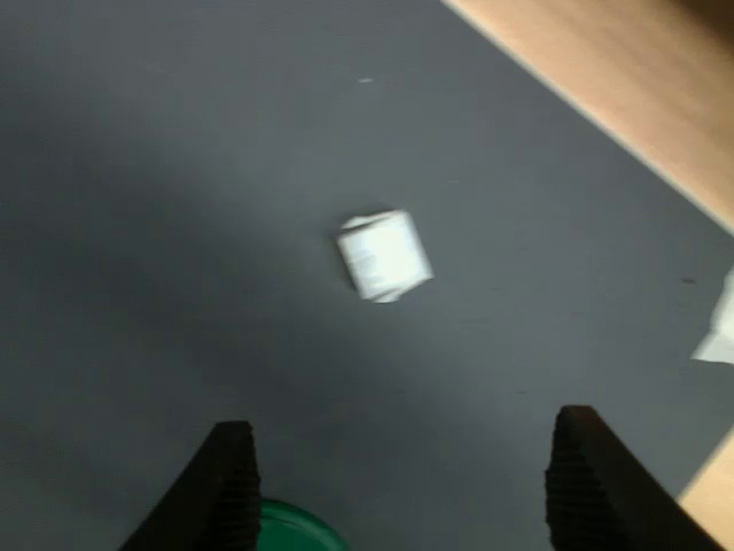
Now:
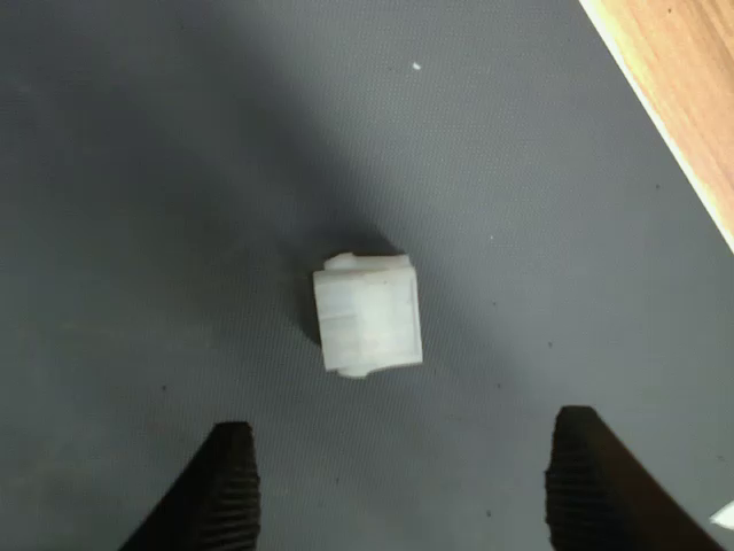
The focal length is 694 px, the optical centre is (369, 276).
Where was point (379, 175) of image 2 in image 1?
[363, 157]
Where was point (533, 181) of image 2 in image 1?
[470, 134]
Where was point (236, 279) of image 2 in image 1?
[287, 255]
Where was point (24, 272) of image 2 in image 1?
[148, 285]
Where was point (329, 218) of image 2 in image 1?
[338, 196]
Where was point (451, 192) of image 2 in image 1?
[416, 156]
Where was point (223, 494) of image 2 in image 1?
on the gripper
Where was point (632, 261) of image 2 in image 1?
[559, 171]
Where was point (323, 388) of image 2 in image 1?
[368, 320]
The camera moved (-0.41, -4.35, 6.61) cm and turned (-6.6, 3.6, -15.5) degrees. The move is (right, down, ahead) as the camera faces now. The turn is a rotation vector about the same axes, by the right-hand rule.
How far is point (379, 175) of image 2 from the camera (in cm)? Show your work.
Same point in image 1: (363, 157)
Lens distortion: small
Corrected for the turn = (363, 157) rotated by (6.6, -3.6, 15.5) degrees = (363, 70)
Shift in y = 70 - 175 = -105 px
Pixels from centre = 70 - 276 = -206 px
Depth = (focal length * move down - pixels from centre * move ahead) / shift = (694 * (-4.35) - (-206) * 6.61) / (-105) = (-3018.9 - (-1361.66)) / (-105) = -1657.24 / (-105) = 15.8 cm
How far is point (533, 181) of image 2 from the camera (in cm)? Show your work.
Same point in image 1: (470, 134)
Lens distortion: small
Corrected for the turn = (470, 134) rotated by (6.6, -3.6, 15.5) degrees = (474, 78)
Shift in y = 78 - 181 = -103 px
Pixels from centre = 78 - 276 = -198 px
Depth = (focal length * move down - pixels from centre * move ahead) / shift = (694 * (-4.35) - (-198) * 6.61) / (-103) = (-3018.9 - (-1308.78)) / (-103) = -1710.12 / (-103) = 16.6 cm
